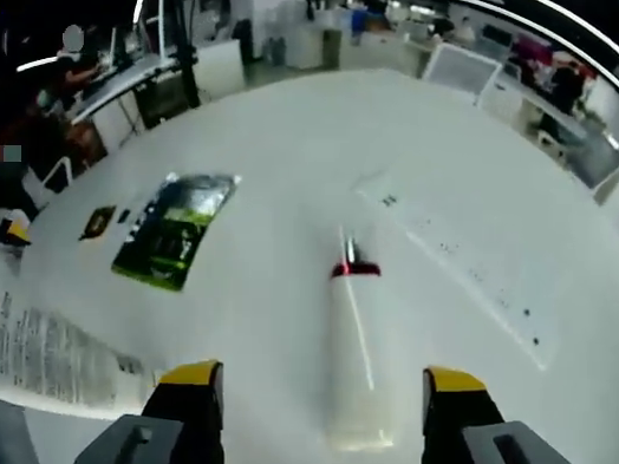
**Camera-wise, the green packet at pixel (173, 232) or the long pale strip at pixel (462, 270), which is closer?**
the long pale strip

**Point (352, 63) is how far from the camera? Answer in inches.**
88.1 inches

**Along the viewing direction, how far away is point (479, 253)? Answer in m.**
0.229 meters

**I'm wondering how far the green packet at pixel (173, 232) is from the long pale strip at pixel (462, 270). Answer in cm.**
30.7 centimeters

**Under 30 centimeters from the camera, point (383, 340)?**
yes

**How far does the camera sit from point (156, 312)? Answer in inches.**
7.5 inches

